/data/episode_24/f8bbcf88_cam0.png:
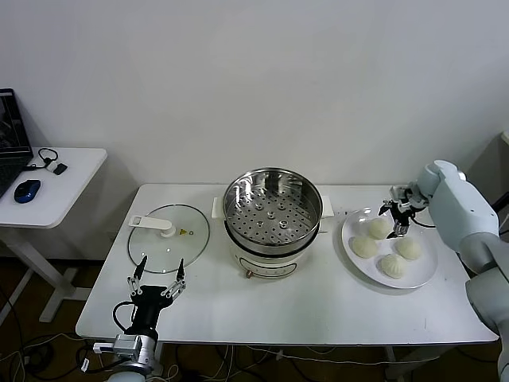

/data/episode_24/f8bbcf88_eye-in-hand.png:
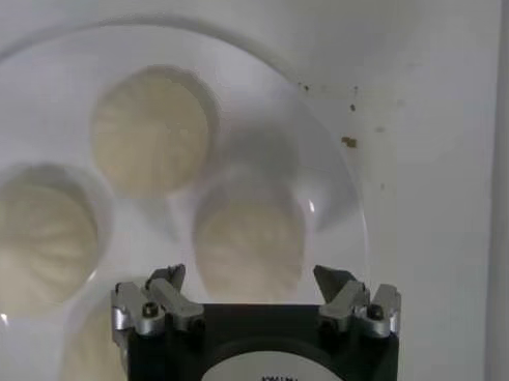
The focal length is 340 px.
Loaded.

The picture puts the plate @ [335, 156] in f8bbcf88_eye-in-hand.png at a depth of 26.5 centimetres.
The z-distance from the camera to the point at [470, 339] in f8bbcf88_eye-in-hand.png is 31.7 centimetres.
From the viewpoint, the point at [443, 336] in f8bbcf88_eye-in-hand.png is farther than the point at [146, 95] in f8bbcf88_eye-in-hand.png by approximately 7.7 centimetres.
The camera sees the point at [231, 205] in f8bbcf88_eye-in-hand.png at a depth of 25.3 centimetres.
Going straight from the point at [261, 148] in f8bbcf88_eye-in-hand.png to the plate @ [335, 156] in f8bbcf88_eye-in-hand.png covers 5.7 centimetres.
